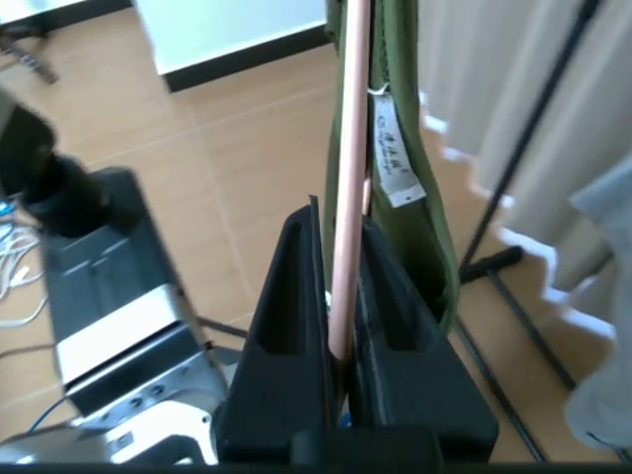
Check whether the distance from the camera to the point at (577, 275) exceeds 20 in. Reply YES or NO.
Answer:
YES
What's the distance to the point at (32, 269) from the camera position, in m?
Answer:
1.380 m
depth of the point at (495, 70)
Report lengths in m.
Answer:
1.053 m
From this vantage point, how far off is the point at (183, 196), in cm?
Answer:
154.7 cm
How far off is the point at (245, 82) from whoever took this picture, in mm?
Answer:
1857 mm
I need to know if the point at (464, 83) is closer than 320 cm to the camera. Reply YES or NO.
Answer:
YES
